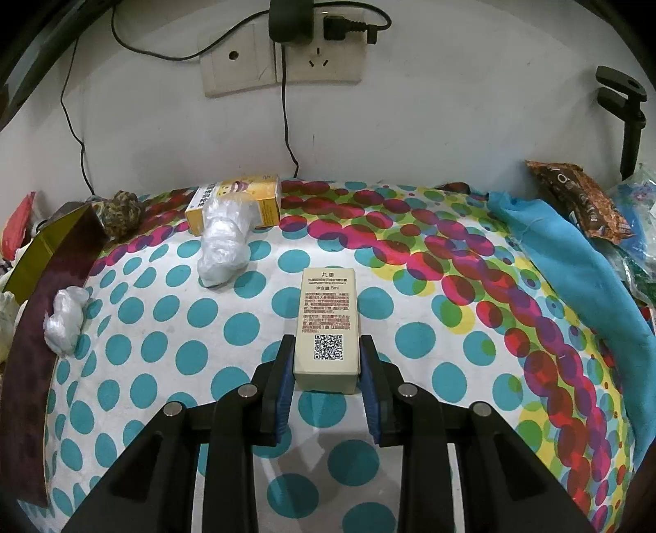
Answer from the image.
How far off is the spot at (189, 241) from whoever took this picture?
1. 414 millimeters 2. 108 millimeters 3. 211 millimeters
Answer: 3.
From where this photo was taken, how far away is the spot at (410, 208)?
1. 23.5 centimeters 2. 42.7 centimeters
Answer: 1.
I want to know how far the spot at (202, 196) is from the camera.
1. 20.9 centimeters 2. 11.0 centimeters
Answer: 1.
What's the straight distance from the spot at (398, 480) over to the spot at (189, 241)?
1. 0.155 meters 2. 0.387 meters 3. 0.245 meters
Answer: 3.
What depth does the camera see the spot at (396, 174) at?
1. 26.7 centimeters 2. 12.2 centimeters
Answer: 1.
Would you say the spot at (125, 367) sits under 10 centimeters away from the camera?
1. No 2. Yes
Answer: 1.
